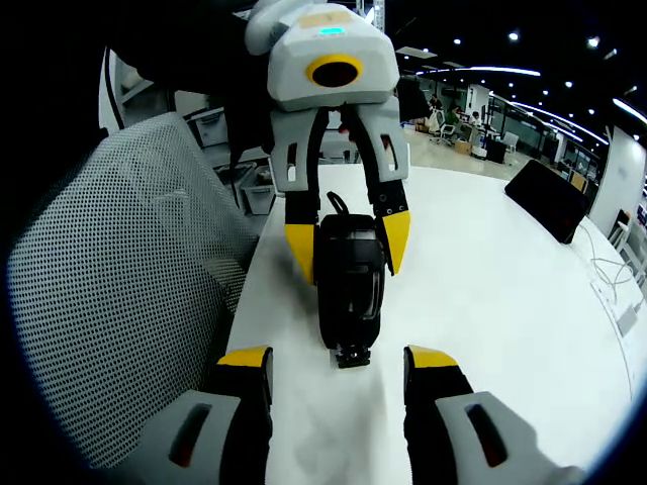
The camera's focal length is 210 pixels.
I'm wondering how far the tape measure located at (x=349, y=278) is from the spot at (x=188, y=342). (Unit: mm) About 155 millimetres.
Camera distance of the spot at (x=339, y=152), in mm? Its depth is about 933 millimetres.
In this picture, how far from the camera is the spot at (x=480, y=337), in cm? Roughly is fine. The spot at (x=480, y=337) sits about 15 centimetres away.
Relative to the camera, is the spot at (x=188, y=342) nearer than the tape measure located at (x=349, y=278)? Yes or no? No.
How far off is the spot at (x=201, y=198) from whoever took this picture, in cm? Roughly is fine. About 20 centimetres.
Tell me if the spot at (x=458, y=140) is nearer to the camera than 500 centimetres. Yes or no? Yes.
